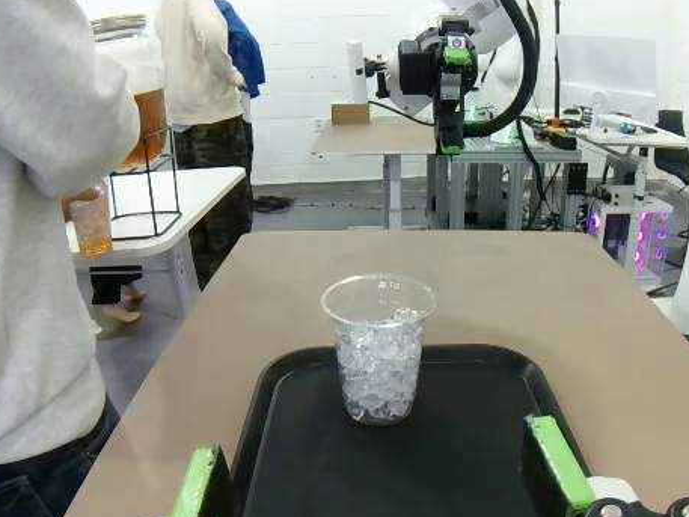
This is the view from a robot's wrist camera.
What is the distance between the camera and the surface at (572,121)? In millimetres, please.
2413
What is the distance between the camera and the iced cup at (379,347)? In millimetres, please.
402
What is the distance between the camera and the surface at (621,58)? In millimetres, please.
1985
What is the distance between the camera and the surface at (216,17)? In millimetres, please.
2096
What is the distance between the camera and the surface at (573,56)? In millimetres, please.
2262
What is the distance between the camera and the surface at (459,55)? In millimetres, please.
489
